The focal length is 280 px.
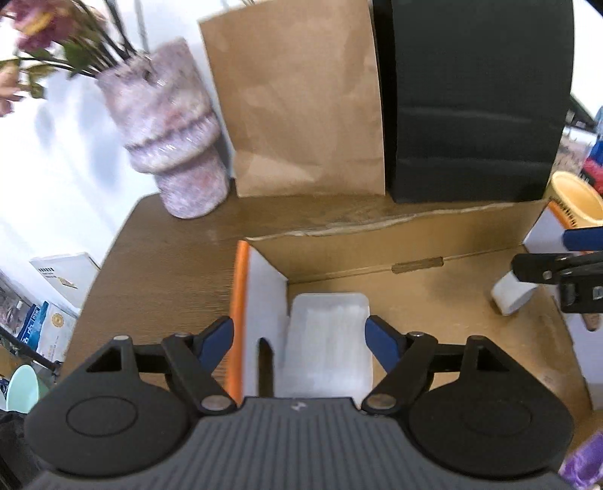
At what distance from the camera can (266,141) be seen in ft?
1.14

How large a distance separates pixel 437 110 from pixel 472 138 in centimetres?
5.9

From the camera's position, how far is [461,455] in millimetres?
37

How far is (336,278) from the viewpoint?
0.912ft

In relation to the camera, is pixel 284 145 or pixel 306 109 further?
pixel 284 145

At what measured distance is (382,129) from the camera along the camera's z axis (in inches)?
11.86

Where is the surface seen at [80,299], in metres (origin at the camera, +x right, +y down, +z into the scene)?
(-0.867, 0.189, 0.853)

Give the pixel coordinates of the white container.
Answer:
[328, 339]

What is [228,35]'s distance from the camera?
25.5cm

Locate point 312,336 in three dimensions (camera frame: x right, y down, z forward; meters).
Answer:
(0.009, 0.063, 0.202)

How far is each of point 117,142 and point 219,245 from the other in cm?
30.5

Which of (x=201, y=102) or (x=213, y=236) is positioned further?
(x=213, y=236)

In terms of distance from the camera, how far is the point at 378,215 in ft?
1.10

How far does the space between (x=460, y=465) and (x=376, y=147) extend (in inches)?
13.15

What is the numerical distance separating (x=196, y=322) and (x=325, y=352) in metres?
0.15

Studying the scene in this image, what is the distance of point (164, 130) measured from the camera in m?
0.28

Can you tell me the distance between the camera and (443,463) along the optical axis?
0.120 ft

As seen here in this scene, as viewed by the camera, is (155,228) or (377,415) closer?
(377,415)
